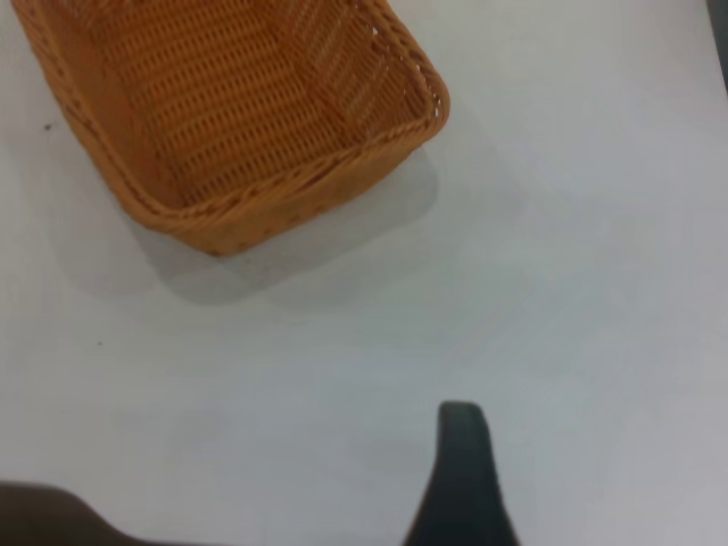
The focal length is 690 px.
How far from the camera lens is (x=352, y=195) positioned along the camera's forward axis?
464mm

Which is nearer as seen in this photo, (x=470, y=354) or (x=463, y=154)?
(x=470, y=354)

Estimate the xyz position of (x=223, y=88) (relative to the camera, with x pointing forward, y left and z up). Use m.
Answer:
(0.503, 0.097, 0.138)

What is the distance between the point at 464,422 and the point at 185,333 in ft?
1.11

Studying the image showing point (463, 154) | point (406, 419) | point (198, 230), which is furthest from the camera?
point (463, 154)

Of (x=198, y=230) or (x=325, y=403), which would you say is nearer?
(x=198, y=230)

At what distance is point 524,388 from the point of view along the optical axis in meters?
0.43

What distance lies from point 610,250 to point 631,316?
0.163 feet

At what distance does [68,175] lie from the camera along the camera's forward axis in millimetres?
473

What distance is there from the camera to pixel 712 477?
41.4 cm

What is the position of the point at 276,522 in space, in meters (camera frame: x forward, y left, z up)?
(0.385, 0.045, -0.135)

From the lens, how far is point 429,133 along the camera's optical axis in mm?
402

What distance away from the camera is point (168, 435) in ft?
1.32

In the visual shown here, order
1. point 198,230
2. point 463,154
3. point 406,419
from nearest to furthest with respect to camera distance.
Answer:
point 198,230
point 406,419
point 463,154

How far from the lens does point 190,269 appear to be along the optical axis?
450mm

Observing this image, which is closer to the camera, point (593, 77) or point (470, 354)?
point (470, 354)

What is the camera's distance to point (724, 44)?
1.878 ft

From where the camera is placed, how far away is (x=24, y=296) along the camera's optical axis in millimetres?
434

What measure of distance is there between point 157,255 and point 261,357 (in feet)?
0.33

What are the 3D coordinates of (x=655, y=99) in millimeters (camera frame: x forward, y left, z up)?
(540, -230, 139)

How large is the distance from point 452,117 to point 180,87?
0.20 metres

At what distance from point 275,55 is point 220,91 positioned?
5.3 cm

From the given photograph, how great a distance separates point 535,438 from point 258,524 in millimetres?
169
